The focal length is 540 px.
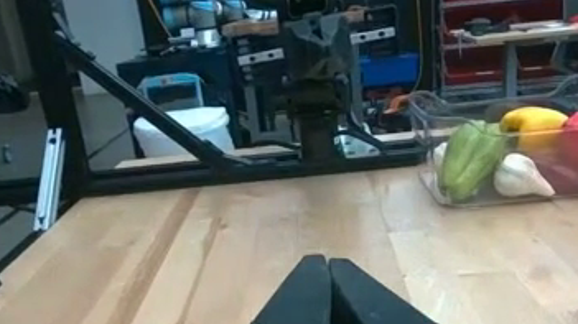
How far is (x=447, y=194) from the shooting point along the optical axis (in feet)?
1.989

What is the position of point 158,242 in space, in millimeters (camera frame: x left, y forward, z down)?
(147, 601, 92)

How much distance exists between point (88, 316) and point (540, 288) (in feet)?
1.257

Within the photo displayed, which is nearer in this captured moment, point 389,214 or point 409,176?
point 389,214

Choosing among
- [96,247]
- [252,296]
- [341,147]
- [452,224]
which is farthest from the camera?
[341,147]

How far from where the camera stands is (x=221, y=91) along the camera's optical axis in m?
2.870

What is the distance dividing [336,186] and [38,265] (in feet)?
1.218

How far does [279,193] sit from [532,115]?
1.083 ft

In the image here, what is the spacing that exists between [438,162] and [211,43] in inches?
93.87

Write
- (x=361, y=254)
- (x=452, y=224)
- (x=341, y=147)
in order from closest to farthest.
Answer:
1. (x=361, y=254)
2. (x=452, y=224)
3. (x=341, y=147)

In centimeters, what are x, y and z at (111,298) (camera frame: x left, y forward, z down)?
(16.4, 48.9, 12.7)

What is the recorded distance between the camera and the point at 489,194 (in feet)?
1.981

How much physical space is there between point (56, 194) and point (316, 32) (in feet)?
1.366

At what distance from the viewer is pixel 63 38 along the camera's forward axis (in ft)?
2.382

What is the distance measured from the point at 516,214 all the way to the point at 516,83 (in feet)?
11.123

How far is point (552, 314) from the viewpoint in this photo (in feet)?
1.285

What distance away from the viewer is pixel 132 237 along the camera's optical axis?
2.034 feet

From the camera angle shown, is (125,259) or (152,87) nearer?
(125,259)

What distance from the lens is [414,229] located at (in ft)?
1.842

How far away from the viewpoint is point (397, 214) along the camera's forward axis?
1.981 feet

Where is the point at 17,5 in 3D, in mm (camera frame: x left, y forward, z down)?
(357, 707, -205)

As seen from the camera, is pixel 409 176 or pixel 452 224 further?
pixel 409 176

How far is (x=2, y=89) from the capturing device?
87.9cm
